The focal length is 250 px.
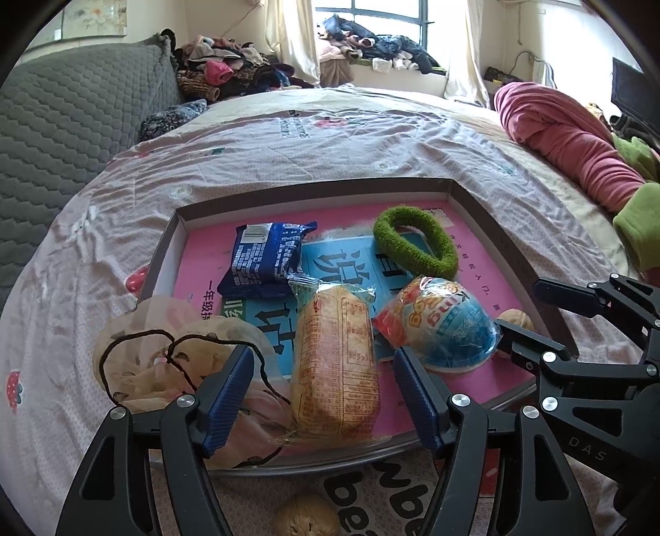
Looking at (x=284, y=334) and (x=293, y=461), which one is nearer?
(x=293, y=461)

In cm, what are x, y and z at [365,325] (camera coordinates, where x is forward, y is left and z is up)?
(14.1, -2.2, -2.4)

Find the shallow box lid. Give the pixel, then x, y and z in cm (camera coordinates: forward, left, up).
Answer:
[511, 256], at (18.3, -16.5, 2.4)

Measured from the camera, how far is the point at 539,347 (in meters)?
0.104

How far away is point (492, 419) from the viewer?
0.210ft

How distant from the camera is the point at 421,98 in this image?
3.075 ft

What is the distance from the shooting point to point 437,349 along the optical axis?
11.2cm

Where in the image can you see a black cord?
[170,350]

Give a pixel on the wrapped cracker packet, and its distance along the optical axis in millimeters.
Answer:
(336, 363), 119 millimeters

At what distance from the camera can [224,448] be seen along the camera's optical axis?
0.324ft

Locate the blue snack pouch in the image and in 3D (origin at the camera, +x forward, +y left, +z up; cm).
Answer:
(264, 259), at (17.7, 4.4, 1.7)

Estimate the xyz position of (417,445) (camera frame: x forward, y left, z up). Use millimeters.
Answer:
(96, -43, -76)

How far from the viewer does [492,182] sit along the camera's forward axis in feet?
0.984

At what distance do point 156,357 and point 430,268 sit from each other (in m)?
0.181

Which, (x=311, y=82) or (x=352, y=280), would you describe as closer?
(x=352, y=280)

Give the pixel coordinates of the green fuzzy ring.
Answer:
(416, 238)

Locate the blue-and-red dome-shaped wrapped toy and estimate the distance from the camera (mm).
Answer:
(446, 325), 110 mm

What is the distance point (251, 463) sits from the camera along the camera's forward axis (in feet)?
0.331

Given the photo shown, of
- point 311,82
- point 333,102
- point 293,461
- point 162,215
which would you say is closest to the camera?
point 293,461

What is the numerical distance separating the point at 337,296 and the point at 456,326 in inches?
2.66

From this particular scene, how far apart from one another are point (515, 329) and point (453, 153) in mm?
364

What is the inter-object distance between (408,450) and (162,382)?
0.121m

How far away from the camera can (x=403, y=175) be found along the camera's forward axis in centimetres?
29.5
